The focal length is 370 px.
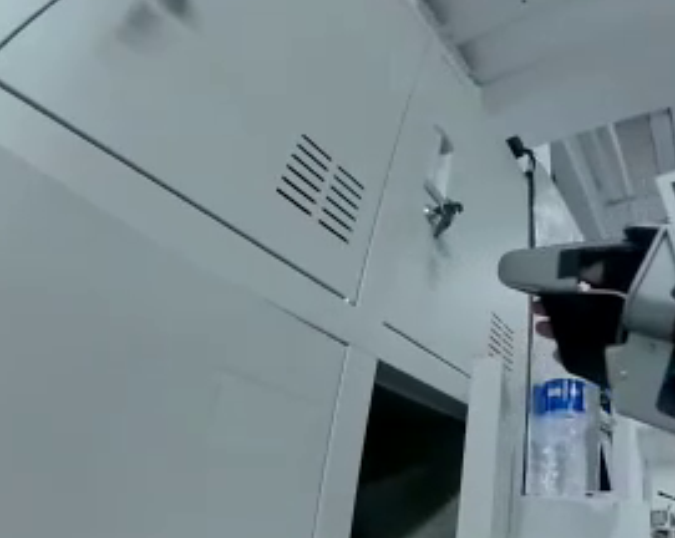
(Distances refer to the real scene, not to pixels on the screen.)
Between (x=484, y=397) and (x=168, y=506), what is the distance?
0.185 m

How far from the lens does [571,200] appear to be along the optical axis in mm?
4085

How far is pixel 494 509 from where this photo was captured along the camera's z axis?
172mm

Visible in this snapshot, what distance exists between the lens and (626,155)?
3705mm

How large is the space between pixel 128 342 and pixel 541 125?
1576 mm

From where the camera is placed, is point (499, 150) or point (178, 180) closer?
point (178, 180)

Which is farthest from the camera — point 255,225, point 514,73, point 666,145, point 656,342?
point 666,145

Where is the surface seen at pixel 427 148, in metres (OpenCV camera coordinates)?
(0.091, -0.134, 0.409)

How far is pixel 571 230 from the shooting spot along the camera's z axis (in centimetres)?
79.5

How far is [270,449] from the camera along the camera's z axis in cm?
19.8

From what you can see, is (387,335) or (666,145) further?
(666,145)

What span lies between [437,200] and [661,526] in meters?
5.147

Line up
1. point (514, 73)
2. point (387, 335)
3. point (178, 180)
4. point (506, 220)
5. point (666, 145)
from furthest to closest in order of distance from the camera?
1. point (666, 145)
2. point (514, 73)
3. point (506, 220)
4. point (387, 335)
5. point (178, 180)

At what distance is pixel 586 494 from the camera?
1.115 ft

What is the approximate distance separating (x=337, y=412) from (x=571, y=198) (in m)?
4.821

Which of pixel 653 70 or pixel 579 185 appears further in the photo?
pixel 579 185

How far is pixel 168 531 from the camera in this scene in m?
0.149

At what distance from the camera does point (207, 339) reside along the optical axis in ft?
0.647

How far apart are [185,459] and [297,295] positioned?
0.116m

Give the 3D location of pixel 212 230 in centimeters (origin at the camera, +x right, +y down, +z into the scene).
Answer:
(-6.8, -2.2, 21.8)

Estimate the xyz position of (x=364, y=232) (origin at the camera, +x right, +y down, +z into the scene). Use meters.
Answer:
(0.021, -0.029, 0.304)

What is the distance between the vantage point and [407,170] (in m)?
0.370

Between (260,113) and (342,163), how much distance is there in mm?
74
